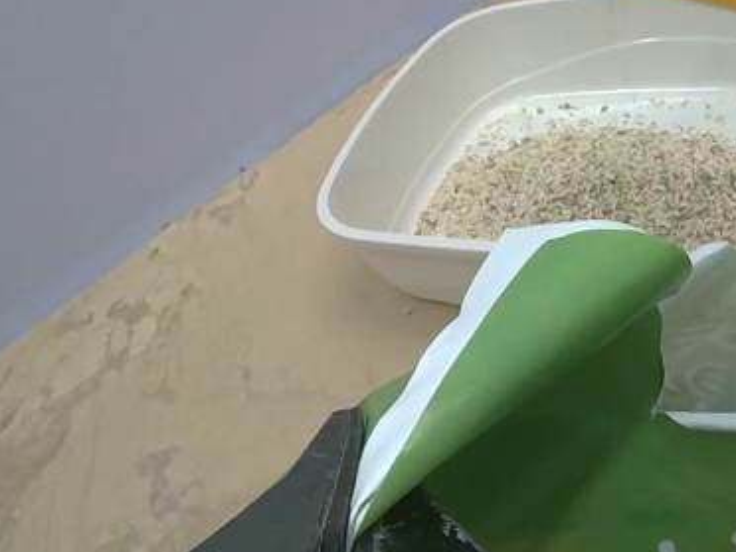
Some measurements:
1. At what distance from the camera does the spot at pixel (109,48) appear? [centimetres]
67.3 cm.
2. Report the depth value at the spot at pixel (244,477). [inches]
18.6 in.
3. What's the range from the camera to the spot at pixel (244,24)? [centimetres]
72.7 cm.
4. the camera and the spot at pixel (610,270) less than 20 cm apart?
Yes.
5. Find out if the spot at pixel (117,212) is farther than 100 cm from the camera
No.
